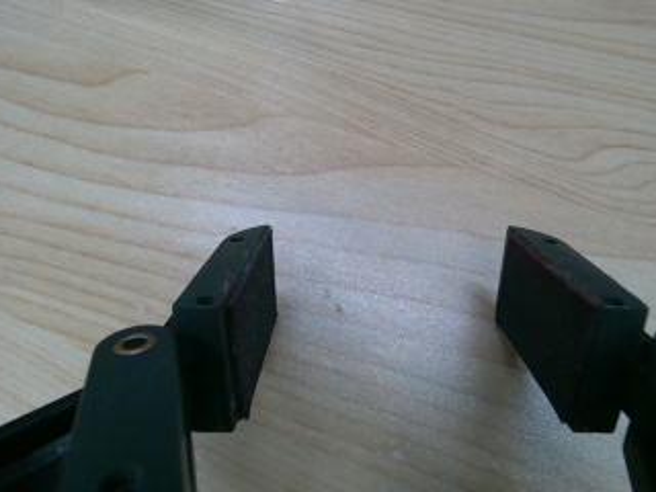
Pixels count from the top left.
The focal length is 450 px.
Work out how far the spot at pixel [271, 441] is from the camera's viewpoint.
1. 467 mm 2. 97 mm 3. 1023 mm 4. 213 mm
2. 97 mm
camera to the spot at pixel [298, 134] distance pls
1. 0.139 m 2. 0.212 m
1. 0.139 m
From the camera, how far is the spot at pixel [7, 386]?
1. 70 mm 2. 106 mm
2. 106 mm
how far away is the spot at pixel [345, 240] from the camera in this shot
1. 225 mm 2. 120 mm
2. 120 mm
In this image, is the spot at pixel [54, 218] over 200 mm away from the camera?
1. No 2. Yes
1. No
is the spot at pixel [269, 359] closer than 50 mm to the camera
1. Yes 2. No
2. No
